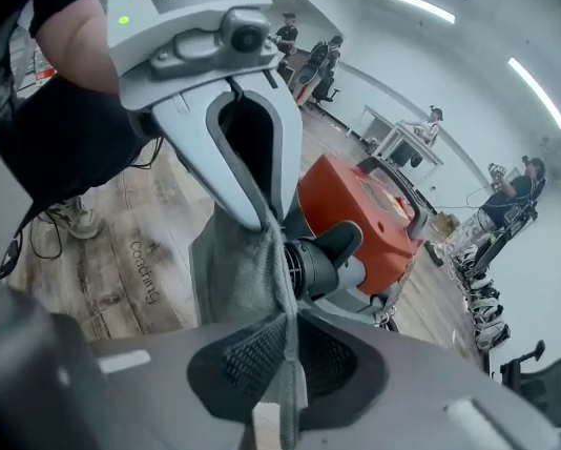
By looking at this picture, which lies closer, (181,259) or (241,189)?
(241,189)

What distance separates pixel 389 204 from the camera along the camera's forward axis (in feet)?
0.70

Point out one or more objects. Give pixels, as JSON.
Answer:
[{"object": "bag", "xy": [233, 274]}]

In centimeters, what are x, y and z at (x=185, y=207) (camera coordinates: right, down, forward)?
(-35.5, -6.6, 55.3)

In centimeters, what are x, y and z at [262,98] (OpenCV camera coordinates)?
(-1.4, -8.5, 9.1)

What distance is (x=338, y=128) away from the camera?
3081 mm

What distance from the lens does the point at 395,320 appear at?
0.60m

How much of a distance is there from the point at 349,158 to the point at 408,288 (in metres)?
1.68

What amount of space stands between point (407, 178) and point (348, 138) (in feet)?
5.57

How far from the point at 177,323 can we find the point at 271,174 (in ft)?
1.49

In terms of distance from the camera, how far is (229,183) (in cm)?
8.9

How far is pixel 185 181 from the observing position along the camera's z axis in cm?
62.5

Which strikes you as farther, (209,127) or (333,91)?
(333,91)

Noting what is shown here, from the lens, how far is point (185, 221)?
522 mm

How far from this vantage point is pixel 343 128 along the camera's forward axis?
3349 millimetres

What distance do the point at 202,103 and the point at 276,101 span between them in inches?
1.95

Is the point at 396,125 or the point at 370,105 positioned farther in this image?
the point at 370,105

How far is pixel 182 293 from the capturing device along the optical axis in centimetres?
38.7
